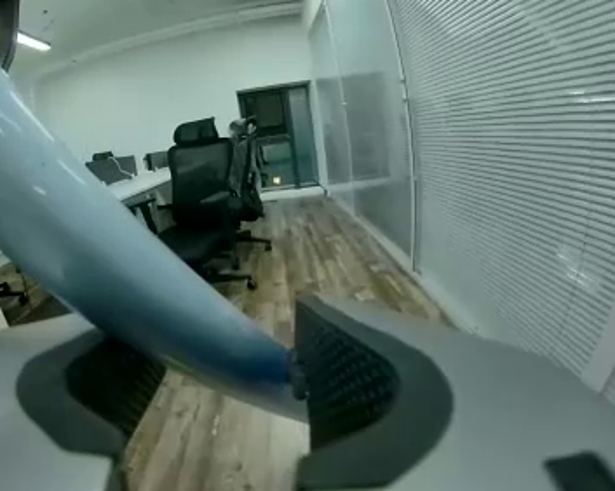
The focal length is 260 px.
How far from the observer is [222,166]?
1.545 metres

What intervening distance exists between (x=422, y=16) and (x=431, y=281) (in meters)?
1.441

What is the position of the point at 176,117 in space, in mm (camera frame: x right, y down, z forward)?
(-1965, -1930, 3348)

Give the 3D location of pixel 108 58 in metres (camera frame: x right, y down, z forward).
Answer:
(-3.083, -2.903, 2.649)

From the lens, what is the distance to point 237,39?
3.066m

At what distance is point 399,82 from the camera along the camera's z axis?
1425 millimetres

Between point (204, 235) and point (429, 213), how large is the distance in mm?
1310

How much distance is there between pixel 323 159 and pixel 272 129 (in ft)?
3.192

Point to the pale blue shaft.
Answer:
(65, 225)

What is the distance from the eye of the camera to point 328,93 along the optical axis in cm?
295.8

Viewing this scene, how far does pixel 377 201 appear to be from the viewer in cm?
229.8

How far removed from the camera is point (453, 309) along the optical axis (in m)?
1.427

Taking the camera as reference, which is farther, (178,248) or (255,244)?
(255,244)

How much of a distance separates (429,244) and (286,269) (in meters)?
1.019

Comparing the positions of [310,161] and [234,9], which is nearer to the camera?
[234,9]

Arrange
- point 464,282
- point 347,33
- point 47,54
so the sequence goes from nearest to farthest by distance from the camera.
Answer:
point 464,282, point 347,33, point 47,54

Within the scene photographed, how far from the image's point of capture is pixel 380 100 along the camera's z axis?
5.709 ft

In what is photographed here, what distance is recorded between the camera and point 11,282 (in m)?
1.551
